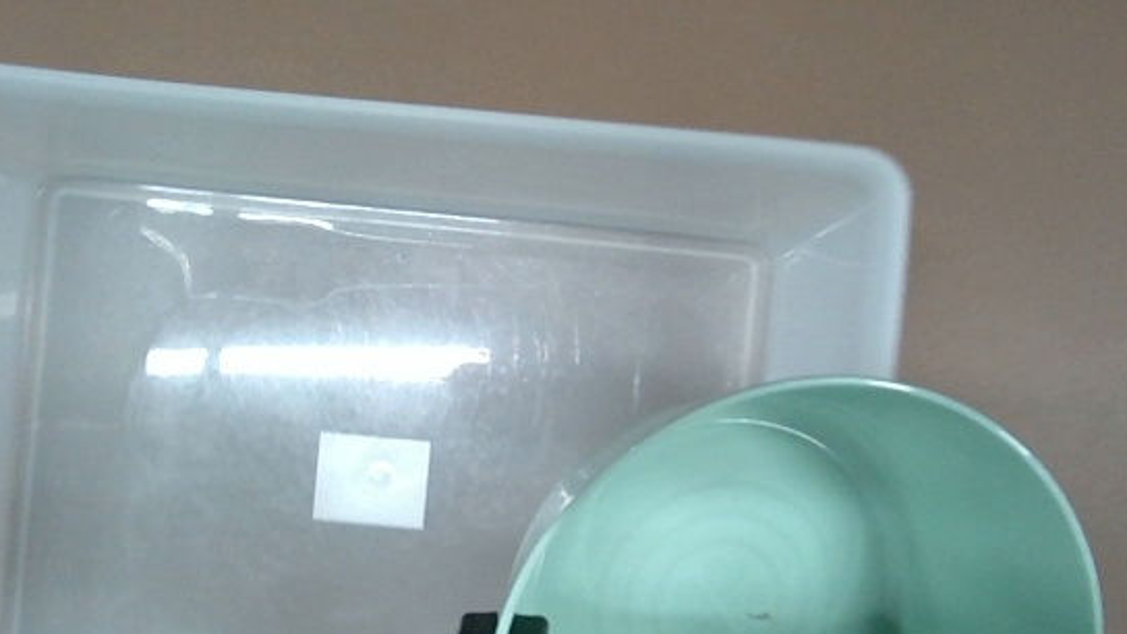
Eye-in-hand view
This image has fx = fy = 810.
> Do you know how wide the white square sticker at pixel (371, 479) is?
I'd estimate 4.3 cm.
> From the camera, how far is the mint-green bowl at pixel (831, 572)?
Close to 20.4 cm.
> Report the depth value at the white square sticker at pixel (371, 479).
Estimated at 32.3 cm.
